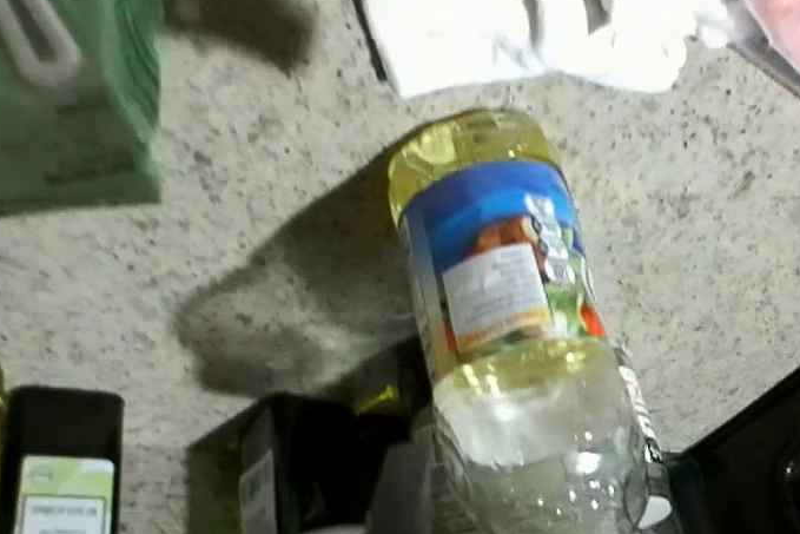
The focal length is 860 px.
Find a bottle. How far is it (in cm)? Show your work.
Location: (509, 421)
Edges: (435, 415), (616, 362)
Span in pixels = √((616 − 435)² + (415 − 362)²) = 189 px
Real span ≈ 7.1 cm
Distance from the camera = focal length × real span / span in pixels = 860 × 7.1 / 189 = 32.3 cm
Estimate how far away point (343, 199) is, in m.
0.386
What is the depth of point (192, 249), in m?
0.394
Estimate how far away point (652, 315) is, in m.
0.520
